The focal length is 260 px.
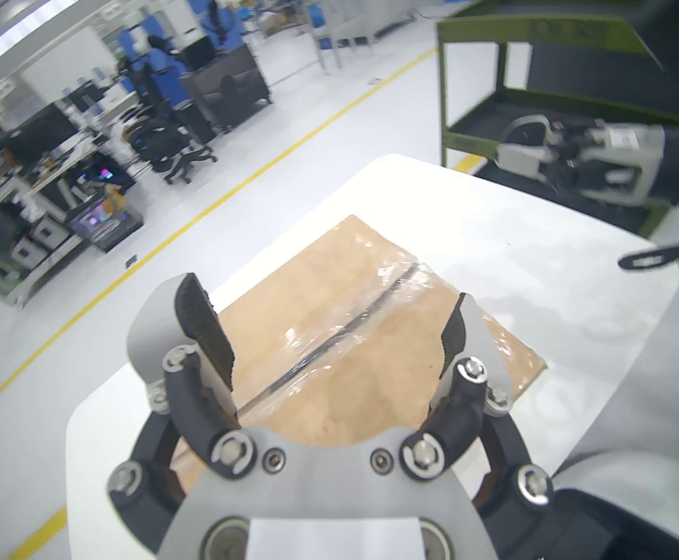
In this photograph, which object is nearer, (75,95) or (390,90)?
(390,90)

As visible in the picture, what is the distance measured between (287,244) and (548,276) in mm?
474

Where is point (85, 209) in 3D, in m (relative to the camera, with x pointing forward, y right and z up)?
(2.034, -2.091, 0.620)

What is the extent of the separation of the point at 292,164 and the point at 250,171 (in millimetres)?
431

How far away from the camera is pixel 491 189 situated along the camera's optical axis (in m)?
0.47

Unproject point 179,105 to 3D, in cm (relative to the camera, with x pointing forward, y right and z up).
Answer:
(276.2, -173.0, 201.9)

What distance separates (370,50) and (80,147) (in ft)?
11.67

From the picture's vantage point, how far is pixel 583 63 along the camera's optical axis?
764mm

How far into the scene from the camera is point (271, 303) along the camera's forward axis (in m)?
0.28

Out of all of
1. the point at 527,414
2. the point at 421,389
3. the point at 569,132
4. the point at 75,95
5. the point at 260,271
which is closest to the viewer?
the point at 421,389

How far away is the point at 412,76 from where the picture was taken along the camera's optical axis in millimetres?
2302

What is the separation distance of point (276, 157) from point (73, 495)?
2350mm

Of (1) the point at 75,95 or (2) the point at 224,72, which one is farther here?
(1) the point at 75,95

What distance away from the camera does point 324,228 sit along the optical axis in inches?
22.17

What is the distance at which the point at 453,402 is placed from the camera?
0.07 metres

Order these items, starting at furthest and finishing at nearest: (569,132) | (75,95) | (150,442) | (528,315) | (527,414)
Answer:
(75,95)
(528,315)
(527,414)
(569,132)
(150,442)

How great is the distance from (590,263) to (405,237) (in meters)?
0.28

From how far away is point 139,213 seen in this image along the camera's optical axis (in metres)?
2.33

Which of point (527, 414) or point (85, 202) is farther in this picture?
point (85, 202)

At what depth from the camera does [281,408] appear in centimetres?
20.5

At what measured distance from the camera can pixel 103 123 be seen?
3422 millimetres

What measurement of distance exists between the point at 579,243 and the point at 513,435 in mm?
446

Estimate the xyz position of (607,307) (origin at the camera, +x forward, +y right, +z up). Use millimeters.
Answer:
(305, 364, -33)
